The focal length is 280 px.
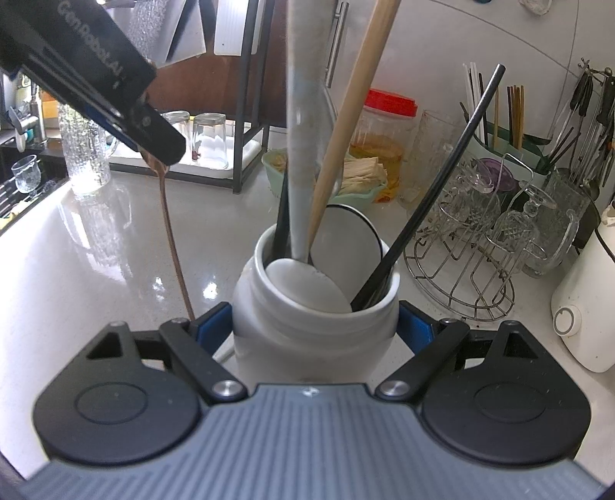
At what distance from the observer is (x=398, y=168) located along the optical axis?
430mm

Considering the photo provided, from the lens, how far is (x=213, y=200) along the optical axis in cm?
37.5

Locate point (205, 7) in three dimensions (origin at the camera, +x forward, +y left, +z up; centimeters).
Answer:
(27.2, 14.5, 31.2)

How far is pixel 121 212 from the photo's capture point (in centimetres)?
32.2

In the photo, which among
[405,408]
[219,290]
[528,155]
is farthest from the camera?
[528,155]

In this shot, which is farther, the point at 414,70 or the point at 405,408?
the point at 414,70

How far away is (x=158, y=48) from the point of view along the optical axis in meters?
0.29

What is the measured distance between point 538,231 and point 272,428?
1.255 feet

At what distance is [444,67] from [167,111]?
1.596 ft

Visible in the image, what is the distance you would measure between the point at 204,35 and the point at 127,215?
26.9 cm

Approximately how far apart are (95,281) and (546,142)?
69.9 cm

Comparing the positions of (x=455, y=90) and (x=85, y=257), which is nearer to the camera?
(x=85, y=257)

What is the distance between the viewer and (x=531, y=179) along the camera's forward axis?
342 mm

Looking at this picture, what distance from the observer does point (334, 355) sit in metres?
0.09

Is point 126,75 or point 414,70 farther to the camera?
point 414,70

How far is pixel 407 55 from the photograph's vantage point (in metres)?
0.38

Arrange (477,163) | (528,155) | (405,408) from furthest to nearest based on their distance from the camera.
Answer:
(528,155) → (477,163) → (405,408)

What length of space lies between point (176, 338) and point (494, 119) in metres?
0.50

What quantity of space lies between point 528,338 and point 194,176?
0.43 m

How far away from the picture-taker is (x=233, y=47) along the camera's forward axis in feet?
0.95

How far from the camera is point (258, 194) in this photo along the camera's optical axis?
40.4 cm

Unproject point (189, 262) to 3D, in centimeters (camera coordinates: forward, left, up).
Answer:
(27.9, 12.9, -2.7)

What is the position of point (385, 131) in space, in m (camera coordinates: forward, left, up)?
(0.390, -0.109, 0.156)
